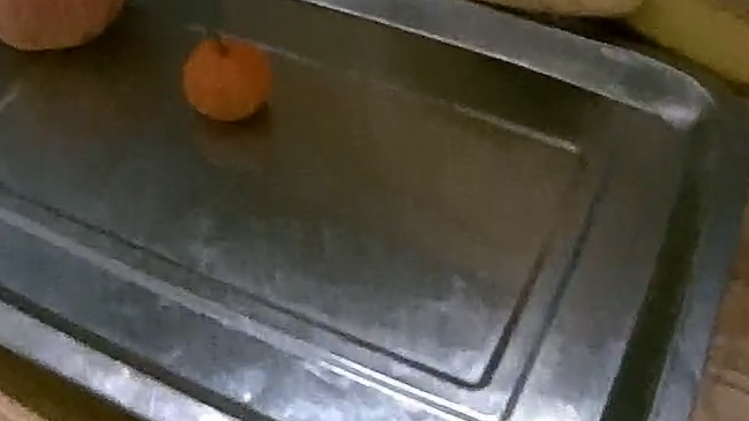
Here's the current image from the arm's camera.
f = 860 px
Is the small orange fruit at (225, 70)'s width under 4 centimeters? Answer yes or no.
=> Yes.
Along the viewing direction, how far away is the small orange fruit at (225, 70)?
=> About 27.9 centimeters.
